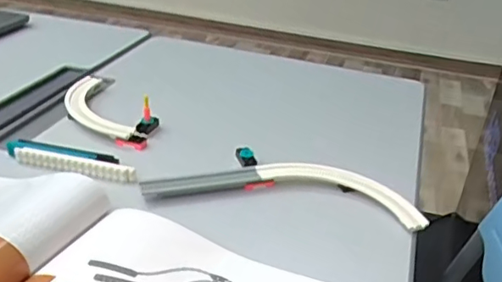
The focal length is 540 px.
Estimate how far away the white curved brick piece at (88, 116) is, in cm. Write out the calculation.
Edge pixels: (85, 76), (114, 139)
Physical size ≈ 8.8 cm
Apparent size = √((114 − 85)² + (139 − 76)²) = 69 px
Depth = focal length × physical size ÷ apparent size = 540 × 8.8 ÷ 69 = 68.9 cm
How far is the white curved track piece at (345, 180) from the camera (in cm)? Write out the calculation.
Edge pixels: (257, 165), (428, 224)
Physical size ≈ 19.5 cm
Apparent size = √((428 − 257)² + (224 − 165)²) = 181 px
Depth = focal length × physical size ÷ apparent size = 540 × 19.5 ÷ 181 = 58.2 cm
